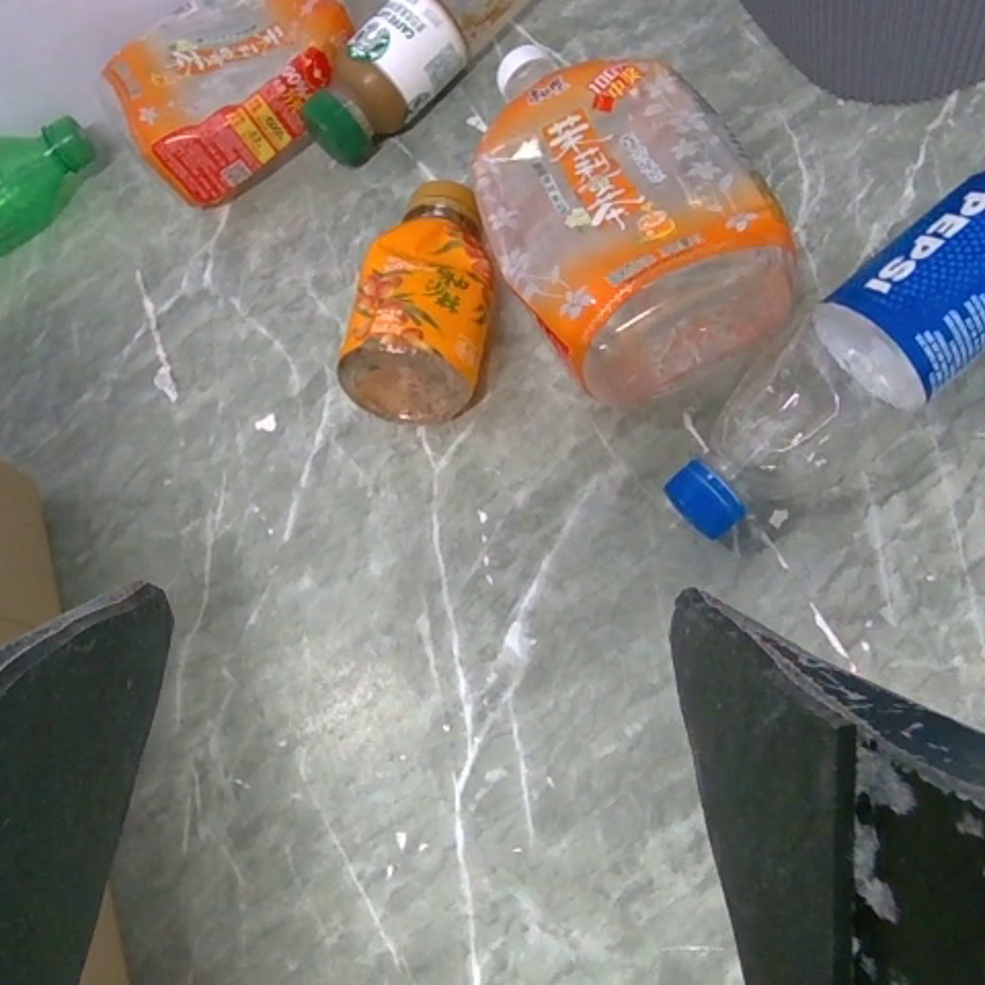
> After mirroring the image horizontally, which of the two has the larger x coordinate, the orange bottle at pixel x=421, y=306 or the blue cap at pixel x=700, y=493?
The orange bottle
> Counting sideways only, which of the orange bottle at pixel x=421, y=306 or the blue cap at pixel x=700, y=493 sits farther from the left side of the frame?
The blue cap
